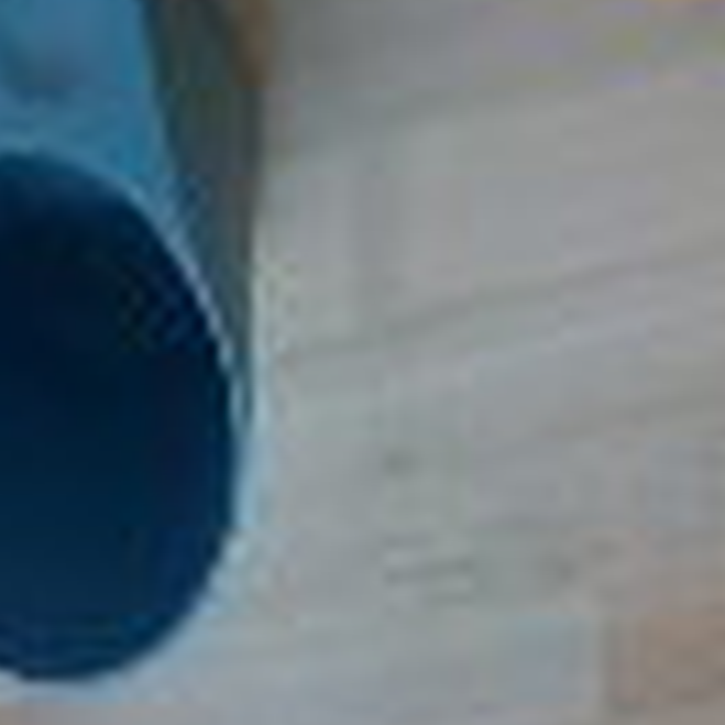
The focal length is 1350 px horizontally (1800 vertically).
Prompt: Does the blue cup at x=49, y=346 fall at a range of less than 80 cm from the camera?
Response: Yes.

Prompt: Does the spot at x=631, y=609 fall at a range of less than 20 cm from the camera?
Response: No.

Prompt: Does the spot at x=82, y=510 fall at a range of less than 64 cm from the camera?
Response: Yes.

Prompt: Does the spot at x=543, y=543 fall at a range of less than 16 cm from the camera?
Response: No.

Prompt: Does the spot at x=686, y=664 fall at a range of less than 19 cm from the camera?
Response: No.

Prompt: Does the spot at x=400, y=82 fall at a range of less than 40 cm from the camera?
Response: Yes.

